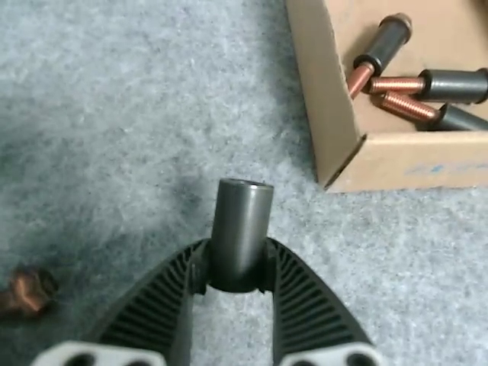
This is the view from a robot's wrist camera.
To pick up the dark grey sleeve @ <242, 224>, how wide is it across? Reply in plain English.
Answer: The dark grey sleeve @ <242, 224> is approximately 0.7 in in width.
How long do you think the dark grey sleeve @ <242, 224> is? Reply in plain English.
Answer: Physically, the dark grey sleeve @ <242, 224> is about 1.5 in in length.
